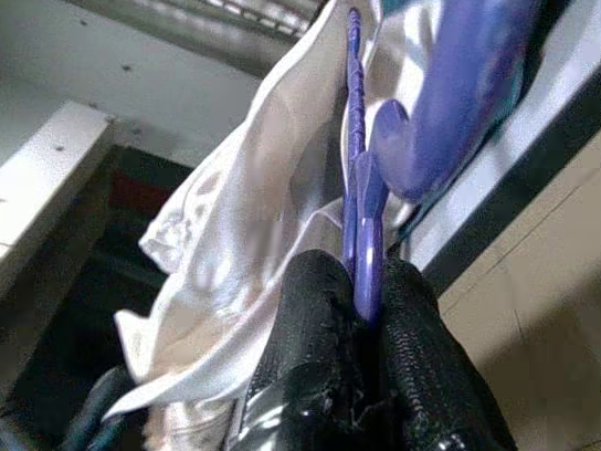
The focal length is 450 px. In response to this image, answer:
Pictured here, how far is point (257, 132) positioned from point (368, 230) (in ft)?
0.570

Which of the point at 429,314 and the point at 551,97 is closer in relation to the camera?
the point at 429,314

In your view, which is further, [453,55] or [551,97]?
[551,97]

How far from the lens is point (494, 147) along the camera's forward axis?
17.0 cm

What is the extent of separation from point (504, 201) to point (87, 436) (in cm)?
22.0

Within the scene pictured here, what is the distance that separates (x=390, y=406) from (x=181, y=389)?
0.170 meters

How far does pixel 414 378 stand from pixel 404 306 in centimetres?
1.5

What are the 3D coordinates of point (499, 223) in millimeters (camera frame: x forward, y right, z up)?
(183, 85, 1)

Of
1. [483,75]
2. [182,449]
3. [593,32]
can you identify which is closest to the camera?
[483,75]

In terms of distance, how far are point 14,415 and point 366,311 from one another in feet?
0.892

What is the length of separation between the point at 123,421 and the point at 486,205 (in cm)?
19.2

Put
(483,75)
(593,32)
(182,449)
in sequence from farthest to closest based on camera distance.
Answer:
(182,449)
(593,32)
(483,75)

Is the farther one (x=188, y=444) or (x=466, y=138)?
(x=188, y=444)

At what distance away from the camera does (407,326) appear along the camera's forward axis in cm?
6.7

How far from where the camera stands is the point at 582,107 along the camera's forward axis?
14.6cm

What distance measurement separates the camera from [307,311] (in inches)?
2.65

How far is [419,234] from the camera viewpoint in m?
0.209

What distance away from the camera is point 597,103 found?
0.145 meters

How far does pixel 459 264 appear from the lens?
200mm

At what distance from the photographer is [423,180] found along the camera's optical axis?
61 millimetres

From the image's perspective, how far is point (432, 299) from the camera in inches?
3.07

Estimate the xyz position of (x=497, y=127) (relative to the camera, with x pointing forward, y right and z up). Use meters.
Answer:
(0.173, 0.079, 0.039)

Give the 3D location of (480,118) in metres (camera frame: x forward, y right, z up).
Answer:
(0.057, 0.023, 0.014)
